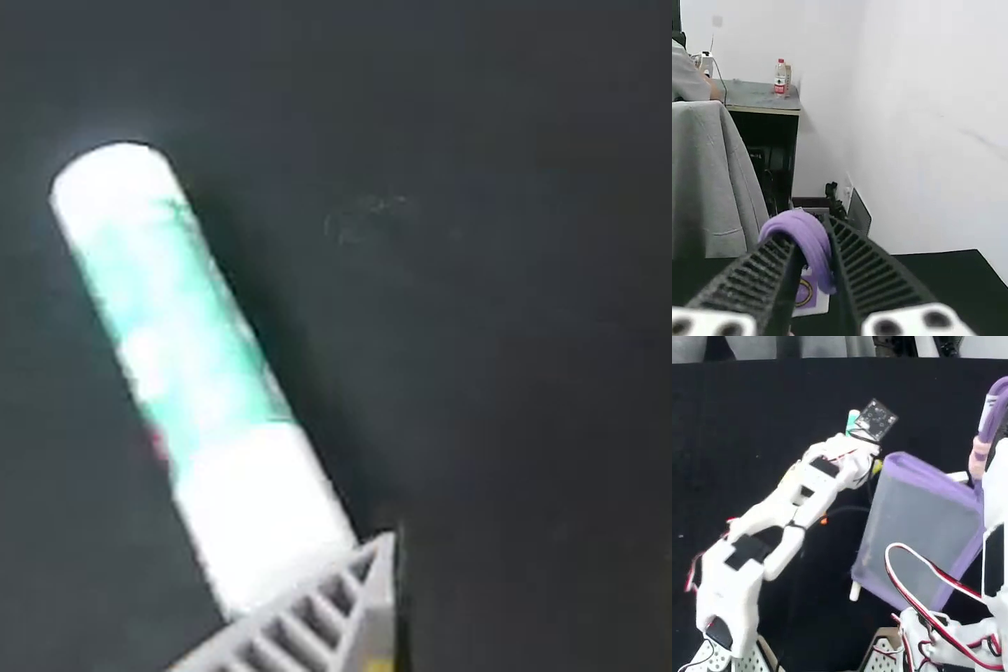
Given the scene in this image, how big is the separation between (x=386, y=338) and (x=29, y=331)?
0.209ft

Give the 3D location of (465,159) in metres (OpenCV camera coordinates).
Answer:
(0.022, -0.031, 0.200)

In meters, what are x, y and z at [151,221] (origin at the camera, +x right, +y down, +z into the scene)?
(-0.029, -0.018, 0.188)

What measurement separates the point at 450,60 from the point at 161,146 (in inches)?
2.16

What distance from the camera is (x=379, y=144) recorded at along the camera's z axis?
205 millimetres

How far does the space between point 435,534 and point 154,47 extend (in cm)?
11.0

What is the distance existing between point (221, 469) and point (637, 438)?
0.063 metres

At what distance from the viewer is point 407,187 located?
0.201 m

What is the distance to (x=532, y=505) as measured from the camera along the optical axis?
0.573 ft

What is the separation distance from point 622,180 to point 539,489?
0.179 ft

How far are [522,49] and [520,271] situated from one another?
1.73 inches

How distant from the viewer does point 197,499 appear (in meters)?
0.168

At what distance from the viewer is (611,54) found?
20.0 cm

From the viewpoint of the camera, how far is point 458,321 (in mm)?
189

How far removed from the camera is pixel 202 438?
170 millimetres

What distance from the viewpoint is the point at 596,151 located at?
194mm

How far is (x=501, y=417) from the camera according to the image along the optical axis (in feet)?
0.594

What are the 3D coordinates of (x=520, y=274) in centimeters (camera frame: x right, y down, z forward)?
(3.0, -1.0, 18.9)
